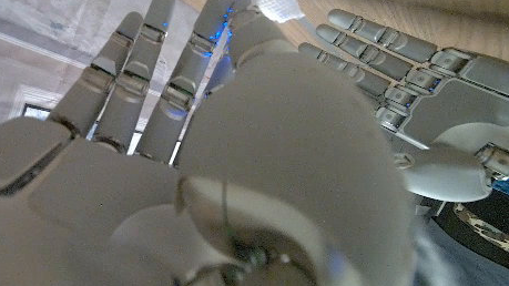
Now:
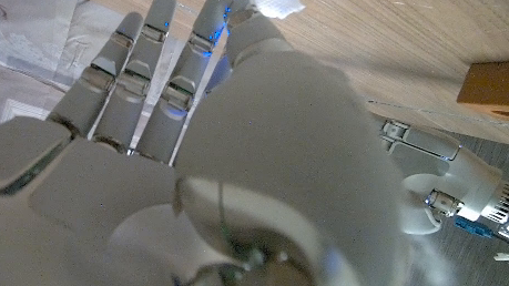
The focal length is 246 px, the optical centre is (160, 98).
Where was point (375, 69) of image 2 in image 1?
[405, 8]
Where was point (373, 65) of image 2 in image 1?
[409, 1]
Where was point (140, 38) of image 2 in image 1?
moved
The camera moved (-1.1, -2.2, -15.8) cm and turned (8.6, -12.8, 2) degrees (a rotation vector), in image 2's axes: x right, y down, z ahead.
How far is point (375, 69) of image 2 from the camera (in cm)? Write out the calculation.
Same point in image 1: (405, 8)
Lens distortion: small, but non-square pixels can throw off triangulation
Depth by eye ≈ 36.3 cm
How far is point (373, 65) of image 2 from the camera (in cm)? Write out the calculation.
Same point in image 1: (409, 1)
Lens distortion: small, but non-square pixels can throw off triangulation
Depth by eye ≈ 35.2 cm
